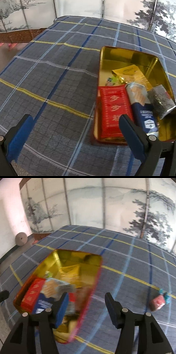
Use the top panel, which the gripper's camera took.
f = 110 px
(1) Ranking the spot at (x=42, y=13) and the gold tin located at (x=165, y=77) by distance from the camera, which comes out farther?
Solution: the spot at (x=42, y=13)
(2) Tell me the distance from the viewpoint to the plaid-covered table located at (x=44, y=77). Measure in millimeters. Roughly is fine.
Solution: 267 millimetres
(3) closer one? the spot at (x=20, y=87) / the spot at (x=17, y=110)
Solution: the spot at (x=17, y=110)
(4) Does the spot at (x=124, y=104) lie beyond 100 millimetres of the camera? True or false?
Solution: true
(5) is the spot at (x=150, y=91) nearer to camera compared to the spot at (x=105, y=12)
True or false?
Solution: true
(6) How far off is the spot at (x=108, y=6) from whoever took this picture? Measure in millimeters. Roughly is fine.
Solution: 813 millimetres
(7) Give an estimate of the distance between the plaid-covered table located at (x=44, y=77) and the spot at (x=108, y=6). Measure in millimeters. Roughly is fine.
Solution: 975 millimetres
